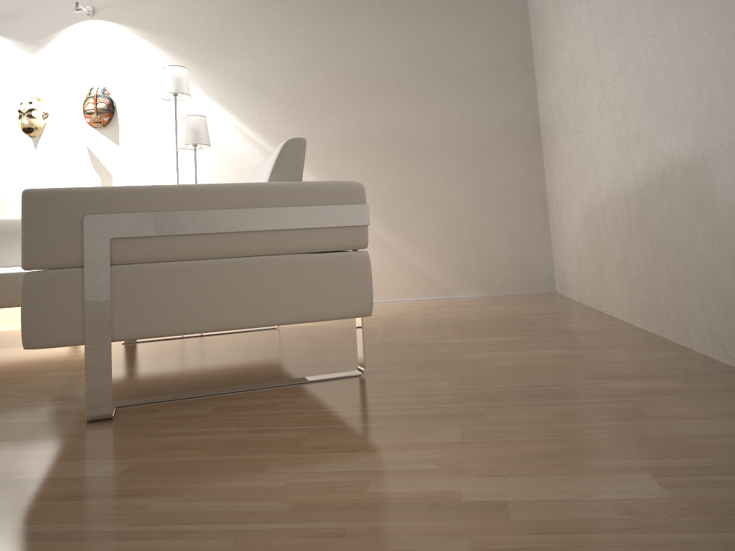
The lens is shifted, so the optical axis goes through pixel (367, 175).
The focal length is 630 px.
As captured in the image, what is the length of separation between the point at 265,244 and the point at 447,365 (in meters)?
0.71

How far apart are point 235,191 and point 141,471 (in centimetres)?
75

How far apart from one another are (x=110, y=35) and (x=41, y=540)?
4.59 meters

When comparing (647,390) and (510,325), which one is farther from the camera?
(510,325)

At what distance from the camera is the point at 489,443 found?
46.3 inches

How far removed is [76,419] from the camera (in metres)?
1.57

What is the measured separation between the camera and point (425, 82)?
4.56m

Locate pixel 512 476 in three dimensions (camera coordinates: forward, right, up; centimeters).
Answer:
(100, 23, -48)

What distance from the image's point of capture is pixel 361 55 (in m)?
4.64

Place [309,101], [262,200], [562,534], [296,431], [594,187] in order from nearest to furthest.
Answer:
1. [562,534]
2. [296,431]
3. [262,200]
4. [594,187]
5. [309,101]

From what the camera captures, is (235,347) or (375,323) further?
(375,323)

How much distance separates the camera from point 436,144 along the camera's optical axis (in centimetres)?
450

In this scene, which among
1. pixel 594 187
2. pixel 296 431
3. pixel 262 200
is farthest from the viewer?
pixel 594 187

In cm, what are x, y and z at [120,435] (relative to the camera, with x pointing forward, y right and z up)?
(139, -55, -58)

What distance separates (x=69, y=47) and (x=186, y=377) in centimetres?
376

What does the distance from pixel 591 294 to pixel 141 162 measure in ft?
10.9

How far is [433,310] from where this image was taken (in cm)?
365

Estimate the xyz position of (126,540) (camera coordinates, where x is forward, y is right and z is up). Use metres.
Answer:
(0.86, -0.33, -0.50)

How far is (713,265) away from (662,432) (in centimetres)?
76

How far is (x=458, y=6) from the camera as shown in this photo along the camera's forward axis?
459 cm

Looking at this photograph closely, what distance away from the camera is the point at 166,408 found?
5.31 ft

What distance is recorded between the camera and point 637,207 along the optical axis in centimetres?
239

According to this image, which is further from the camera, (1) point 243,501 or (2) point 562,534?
(1) point 243,501
